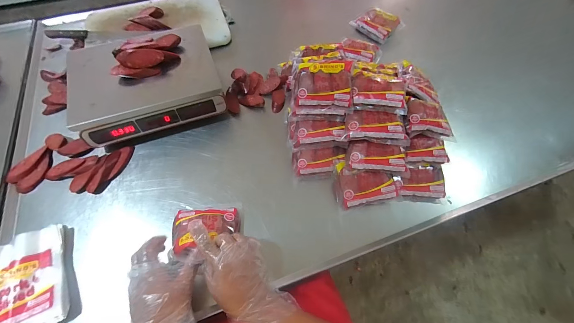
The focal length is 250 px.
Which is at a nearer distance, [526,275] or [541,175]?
[541,175]

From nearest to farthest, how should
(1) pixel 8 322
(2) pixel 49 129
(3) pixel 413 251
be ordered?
(1) pixel 8 322 < (2) pixel 49 129 < (3) pixel 413 251

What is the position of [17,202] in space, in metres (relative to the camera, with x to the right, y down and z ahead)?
(-0.616, 0.095, 0.570)

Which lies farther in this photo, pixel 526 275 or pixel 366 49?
pixel 526 275

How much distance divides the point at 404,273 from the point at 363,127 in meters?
1.035

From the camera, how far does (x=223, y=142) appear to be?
66.9cm

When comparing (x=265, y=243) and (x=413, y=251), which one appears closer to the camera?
(x=265, y=243)

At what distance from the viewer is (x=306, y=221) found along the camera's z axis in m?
0.578

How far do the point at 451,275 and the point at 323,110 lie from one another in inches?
47.96

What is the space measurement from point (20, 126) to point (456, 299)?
1797 mm

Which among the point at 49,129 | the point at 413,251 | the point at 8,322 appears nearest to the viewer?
the point at 8,322

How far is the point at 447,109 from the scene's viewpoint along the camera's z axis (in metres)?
0.741

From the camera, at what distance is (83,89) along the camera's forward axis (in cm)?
58.7

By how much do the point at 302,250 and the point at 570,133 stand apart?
78.7 cm

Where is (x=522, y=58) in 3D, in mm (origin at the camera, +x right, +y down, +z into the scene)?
(716, -314, 757)

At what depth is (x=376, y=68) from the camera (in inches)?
26.62

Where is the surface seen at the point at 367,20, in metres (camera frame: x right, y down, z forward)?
(0.277, -0.487, 0.862)

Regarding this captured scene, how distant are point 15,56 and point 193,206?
79.5 centimetres

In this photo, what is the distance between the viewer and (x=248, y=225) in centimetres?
56.4

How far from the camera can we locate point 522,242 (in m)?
1.374

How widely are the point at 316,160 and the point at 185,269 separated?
1.158 feet

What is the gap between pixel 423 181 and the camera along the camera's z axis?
0.571 meters

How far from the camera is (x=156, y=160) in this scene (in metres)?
0.635
